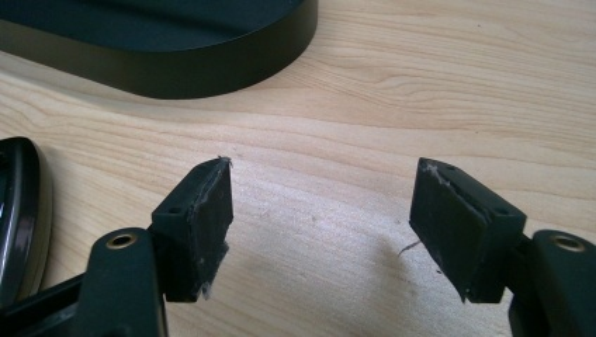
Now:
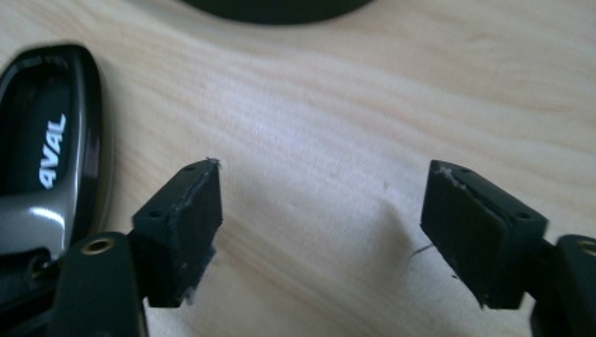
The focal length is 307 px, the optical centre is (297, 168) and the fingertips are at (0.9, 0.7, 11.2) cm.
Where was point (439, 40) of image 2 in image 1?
[351, 85]
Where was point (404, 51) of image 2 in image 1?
[320, 99]
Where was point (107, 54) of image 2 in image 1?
[53, 143]
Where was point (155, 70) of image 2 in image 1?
[97, 150]
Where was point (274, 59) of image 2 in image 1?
[206, 125]
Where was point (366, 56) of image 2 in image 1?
[287, 109]
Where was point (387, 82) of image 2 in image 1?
[308, 127]
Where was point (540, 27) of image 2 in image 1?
[437, 63]
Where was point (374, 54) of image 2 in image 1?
[294, 106]
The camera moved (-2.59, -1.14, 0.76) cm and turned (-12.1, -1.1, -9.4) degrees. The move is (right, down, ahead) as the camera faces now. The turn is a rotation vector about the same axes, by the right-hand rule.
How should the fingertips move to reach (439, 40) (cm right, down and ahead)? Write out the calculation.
Same point in image 1: (351, 85)
Lens distortion: small
Without the rotation = (351, 85) rotated by (12.1, 1.1, 9.4) degrees = (381, 22)
Parallax in x = 381 − 439 = -58 px
Pixels from centre = 381 − 297 = 84 px
Depth = (focal length × move right − pixels from centre × move ahead) ÷ parallax = (307 × (-2.59) − 84 × 0.76) ÷ (-58) = (-795.13 − 63.84) ÷ (-58) = -858.97 ÷ (-58) = 14.8 cm
Right of the camera = (x − centre x) × depth ÷ focal length = (439 − 297) × 14.8 ÷ 307 = 6.8 cm
Down from the camera = (y − centre y) × depth ÷ focal length = (40 − 168) × 14.8 ÷ 307 = -6.2 cm
From the fingertips = (right, down, depth) − fingertips = (6.8, -6.2, 14.8) − (0.9, 0.7, 11.2) = (5.9, -6.9, 3.6) cm
Between the fingers? no
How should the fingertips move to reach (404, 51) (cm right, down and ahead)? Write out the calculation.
Same point in image 1: (320, 99)
Lens distortion: small
Without the rotation = (320, 99) rotated by (12.1, 1.1, 9.4) degrees = (345, 32)
Parallax in x = 345 − 404 = -59 px
Pixels from centre = 345 − 297 = 48 px
Depth = (focal length × move right − pixels from centre × move ahead) ÷ parallax = (307 × (-2.59) − 48 × 0.76) ÷ (-59) = (-795.13 − 36.48) ÷ (-59) = -831.61 ÷ (-59) = 14.1 cm
Right of the camera = (x − centre x) × depth ÷ focal length = (404 − 297) × 14.1 ÷ 307 = 4.9 cm
Down from the camera = (y − centre y) × depth ÷ focal length = (51 − 168) × 14.1 ÷ 307 = -5.4 cm
From the fingertips = (right, down, depth) − fingertips = (4.9, -5.4, 14.1) − (0.9, 0.7, 11.2) = (4.0, -6.1, 2.9) cm
Between the fingers? no
